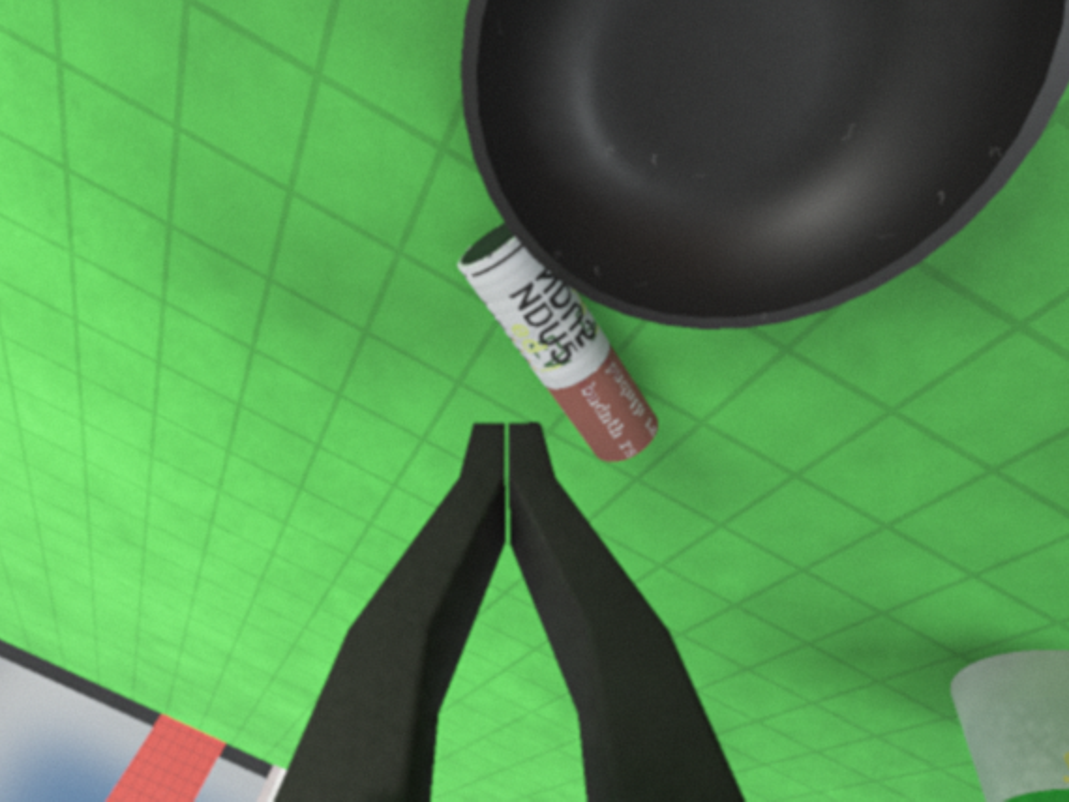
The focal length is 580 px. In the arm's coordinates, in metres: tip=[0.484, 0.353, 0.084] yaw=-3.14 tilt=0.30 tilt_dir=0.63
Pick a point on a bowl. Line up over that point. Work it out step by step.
Bowl: at (762, 89)
Where the gripper would land: (541, 350)
Offset right in the image ≈ 0.042 m
Offset up in the image ≈ 0.076 m
Image right, in the arm's axes = (cos(yaw), sin(yaw)) = (cos(-3.14), sin(-3.14)) = (-1.000, -0.002)
Image up, in the arm's axes = (-sin(yaw), cos(yaw)) = (0.002, -1.000)
Move = offset right × image right + offset up × image up = 0.042 × (-1.000, -0.002) + 0.076 × (0.002, -1.000) = (-0.042, -0.076) m
Goal = tip + move = (0.484, 0.353) + (-0.042, -0.076) = (0.442, 0.277) m
Length of the move = √((-0.042)² + (-0.076)²) = 0.087 m
Lined up before the move (within 0.02 m)? 0.087 ≥ 0.02, so no
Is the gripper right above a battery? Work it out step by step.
Battery: at (561, 345)
Where the gripper would land: (541, 350)
Offset right in the image ≈ 0.008 m
Offset up in the image ≈ 0.018 m
Image right, in the arm's axes = (cos(yaw), sin(yaw)) = (cos(-3.14), sin(-3.14)) = (-1.000, -0.002)
Image up, in the arm's axes = (-sin(yaw), cos(yaw)) = (0.002, -1.000)
Move = offset right × image right + offset up × image up = 0.008 × (-1.000, -0.002) + 0.018 × (0.002, -1.000) = (-0.008, -0.018) m
Goal = tip + move = (0.484, 0.353) + (-0.008, -0.018) = (0.476, 0.335) m
Length of the move = √((-0.008)² + (-0.018)²) = 0.01970 m
Lined up (within 0.02 m)? 0.01970 < 0.02, so yes
